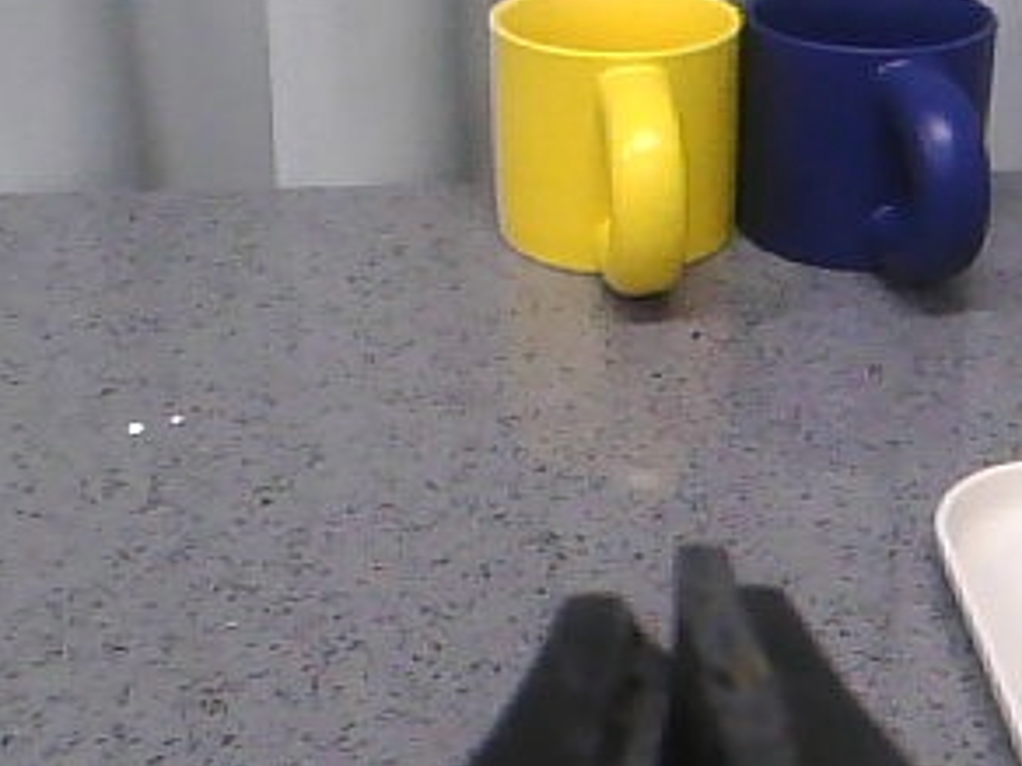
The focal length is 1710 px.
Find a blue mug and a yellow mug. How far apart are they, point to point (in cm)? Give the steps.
Blue mug: pixel (866, 75), depth: about 56.8 cm
Yellow mug: pixel (610, 75), depth: about 56.5 cm
Offset in the image plane: about 8.5 cm
Depth offset = 56.8 - 56.5 = 0.3 cm
Distance = sqrt(offset in the image plane^2 + depth offset^2) = sqrt(8.5^2 + 0.3^2) = 8.5 cm
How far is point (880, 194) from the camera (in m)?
0.588
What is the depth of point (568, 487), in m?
0.477
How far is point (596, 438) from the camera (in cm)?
50.0
